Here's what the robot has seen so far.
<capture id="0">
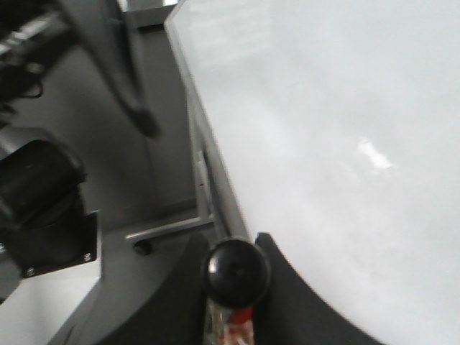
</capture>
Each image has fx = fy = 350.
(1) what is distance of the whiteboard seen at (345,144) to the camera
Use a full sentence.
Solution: The whiteboard seen at (345,144) appears at a camera distance of 318 millimetres.
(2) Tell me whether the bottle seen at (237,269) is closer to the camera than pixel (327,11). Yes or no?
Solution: Yes.
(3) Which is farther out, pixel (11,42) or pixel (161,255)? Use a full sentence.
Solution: Of pixel (11,42) and pixel (161,255), the one with the larger depth is pixel (161,255).
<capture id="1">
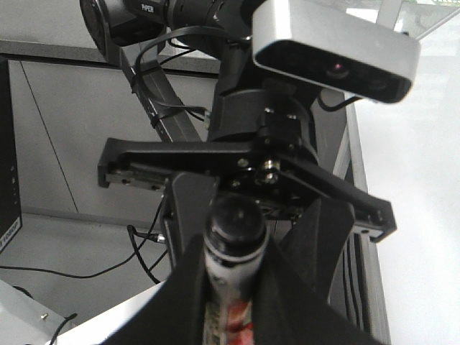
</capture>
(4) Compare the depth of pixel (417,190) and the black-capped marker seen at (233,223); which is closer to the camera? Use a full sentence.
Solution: Between pixel (417,190) and the black-capped marker seen at (233,223), the one more in the foreground is the black-capped marker seen at (233,223).
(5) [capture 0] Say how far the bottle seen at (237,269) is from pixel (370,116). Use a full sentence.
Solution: The estimated distance from pixel (370,116) to the bottle seen at (237,269) is 268 millimetres.
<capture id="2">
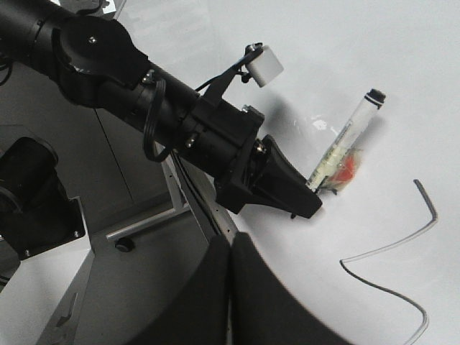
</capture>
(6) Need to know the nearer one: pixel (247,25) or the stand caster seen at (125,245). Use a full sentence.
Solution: Of pixel (247,25) and the stand caster seen at (125,245), the lower depth value goes to pixel (247,25).
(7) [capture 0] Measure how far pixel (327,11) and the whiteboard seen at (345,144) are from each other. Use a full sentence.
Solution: distance from pixel (327,11) to the whiteboard seen at (345,144) is roughly 164 millimetres
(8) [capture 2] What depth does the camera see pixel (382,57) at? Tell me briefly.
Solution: Pixel (382,57) sits 313 millimetres from the camera.
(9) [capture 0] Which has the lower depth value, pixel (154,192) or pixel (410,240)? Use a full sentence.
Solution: Of pixel (154,192) and pixel (410,240), nearest the camera position is pixel (410,240).
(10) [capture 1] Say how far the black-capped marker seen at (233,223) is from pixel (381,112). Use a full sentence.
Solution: The real-world distance between the black-capped marker seen at (233,223) and pixel (381,112) is approximately 629 millimetres.
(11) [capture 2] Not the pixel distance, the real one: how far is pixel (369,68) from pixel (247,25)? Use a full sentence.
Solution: A straight line from pixel (369,68) to pixel (247,25) would be 195 millimetres long.
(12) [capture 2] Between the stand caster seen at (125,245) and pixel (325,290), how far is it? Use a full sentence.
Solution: The distance separating pixel (325,290) and the stand caster seen at (125,245) is roughly 1168 millimetres.
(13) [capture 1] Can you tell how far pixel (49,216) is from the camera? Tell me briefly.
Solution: Pixel (49,216) appears at a camera distance of 1566 millimetres.
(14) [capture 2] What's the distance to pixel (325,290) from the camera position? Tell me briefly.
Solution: The photo places pixel (325,290) at a depth of 315 millimetres.
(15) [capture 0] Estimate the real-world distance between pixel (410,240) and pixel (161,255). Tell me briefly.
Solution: The distance from pixel (410,240) to pixel (161,255) is 1171 millimetres.
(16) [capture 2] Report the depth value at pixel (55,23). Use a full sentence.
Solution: Relative to the camera, pixel (55,23) sits at a depth of 262 millimetres.
